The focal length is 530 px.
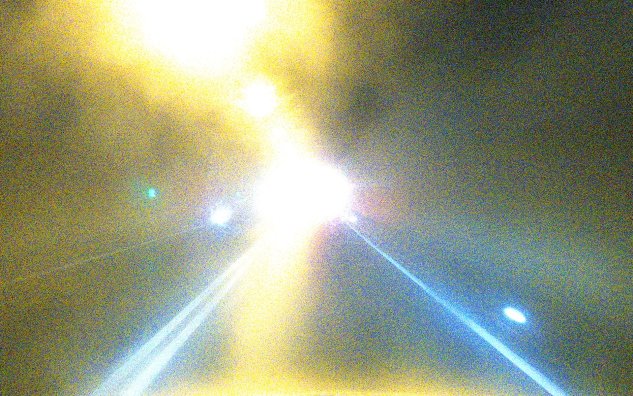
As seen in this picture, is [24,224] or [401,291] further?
[24,224]

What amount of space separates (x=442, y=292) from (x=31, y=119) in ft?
33.6

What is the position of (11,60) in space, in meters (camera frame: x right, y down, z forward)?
(-6.56, -2.71, 11.25)

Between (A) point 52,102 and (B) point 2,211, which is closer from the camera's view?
(B) point 2,211

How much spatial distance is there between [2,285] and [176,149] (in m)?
17.5

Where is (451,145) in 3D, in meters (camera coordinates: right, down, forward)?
(3.45, -1.24, 14.17)

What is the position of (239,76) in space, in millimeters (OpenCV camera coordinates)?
(-2631, -3598, 17010)

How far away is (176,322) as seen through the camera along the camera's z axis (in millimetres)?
6399

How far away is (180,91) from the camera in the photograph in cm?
1889

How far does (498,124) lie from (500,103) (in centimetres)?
44

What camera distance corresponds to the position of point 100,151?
56.4 feet

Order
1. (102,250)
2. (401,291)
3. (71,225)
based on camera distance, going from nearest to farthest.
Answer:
(401,291), (102,250), (71,225)

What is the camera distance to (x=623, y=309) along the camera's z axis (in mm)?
6112

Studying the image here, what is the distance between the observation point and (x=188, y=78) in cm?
1718

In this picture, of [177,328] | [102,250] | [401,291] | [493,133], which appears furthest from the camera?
[102,250]

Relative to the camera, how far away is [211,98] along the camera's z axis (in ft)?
66.9

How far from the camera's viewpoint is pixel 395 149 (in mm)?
23410

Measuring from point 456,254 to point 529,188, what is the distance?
11.1 feet

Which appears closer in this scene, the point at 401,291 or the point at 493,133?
the point at 401,291

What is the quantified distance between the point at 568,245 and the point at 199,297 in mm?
5403

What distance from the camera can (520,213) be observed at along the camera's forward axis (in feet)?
30.8

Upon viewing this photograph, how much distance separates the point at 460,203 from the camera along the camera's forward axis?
13356mm

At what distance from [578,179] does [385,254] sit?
22.5 ft
